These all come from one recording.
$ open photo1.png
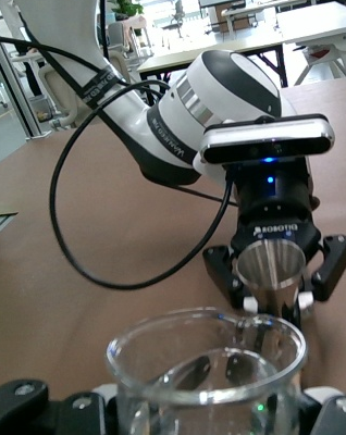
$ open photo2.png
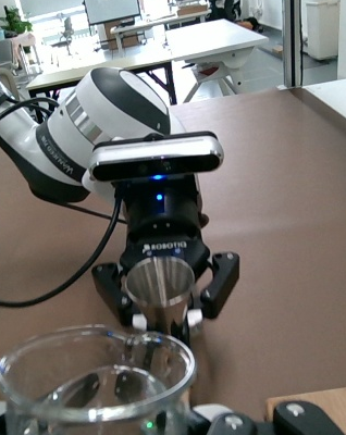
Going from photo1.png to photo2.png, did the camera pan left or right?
Right
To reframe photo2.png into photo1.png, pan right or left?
Left
